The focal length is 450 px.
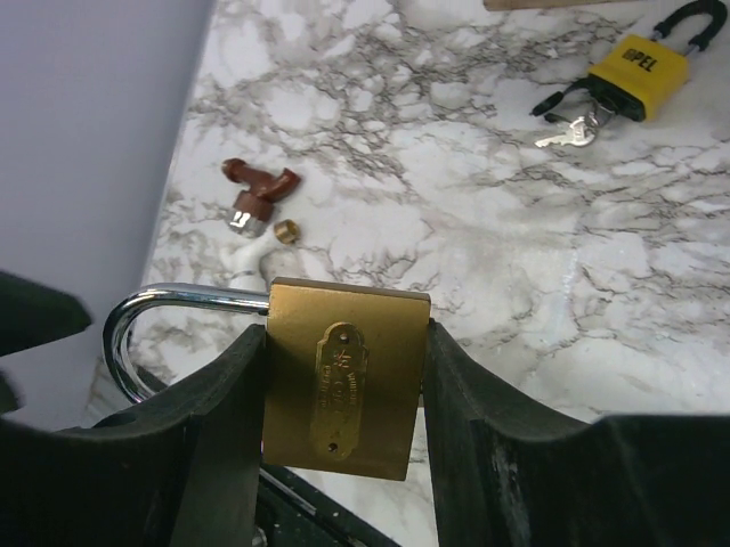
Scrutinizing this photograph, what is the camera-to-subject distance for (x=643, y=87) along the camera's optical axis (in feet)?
0.88

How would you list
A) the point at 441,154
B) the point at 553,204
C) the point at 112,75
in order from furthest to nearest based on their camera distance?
the point at 112,75 > the point at 441,154 > the point at 553,204

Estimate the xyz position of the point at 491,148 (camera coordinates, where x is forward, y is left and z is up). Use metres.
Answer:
(0.351, -0.097, 0.100)

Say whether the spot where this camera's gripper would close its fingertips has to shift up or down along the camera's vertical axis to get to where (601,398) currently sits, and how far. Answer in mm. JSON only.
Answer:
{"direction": "down", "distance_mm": 60}

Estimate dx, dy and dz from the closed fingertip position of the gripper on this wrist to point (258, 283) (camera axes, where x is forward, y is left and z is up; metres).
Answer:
(0.301, 0.104, 0.012)

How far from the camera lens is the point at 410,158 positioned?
0.39 metres

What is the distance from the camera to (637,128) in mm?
295

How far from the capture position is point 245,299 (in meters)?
0.15

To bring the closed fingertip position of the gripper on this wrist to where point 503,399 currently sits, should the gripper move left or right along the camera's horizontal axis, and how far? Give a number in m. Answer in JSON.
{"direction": "right", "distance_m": 0.032}

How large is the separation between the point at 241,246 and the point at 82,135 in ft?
0.90

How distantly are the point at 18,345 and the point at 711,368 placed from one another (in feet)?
1.14

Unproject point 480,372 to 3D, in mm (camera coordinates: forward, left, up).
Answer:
(103, -26, -22)

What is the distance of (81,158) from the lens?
56.5cm

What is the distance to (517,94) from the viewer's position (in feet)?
1.13

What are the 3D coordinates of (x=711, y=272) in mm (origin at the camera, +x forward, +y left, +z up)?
(264, -204, 2)

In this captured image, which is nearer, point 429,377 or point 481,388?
point 481,388

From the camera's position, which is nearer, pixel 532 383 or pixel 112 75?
pixel 532 383

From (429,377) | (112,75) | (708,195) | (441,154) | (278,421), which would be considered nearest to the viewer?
(278,421)

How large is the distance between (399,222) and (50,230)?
0.46 m

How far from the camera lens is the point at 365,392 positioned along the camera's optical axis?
0.294ft

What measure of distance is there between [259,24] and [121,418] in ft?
1.87

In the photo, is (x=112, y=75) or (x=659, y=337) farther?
(x=112, y=75)

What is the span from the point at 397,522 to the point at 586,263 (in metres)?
0.31

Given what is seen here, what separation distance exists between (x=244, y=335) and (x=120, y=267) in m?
0.59

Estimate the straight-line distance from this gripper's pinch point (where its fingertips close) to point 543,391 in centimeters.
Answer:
21.3

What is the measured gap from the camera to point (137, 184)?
2.058 ft

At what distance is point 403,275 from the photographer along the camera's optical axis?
0.38 metres
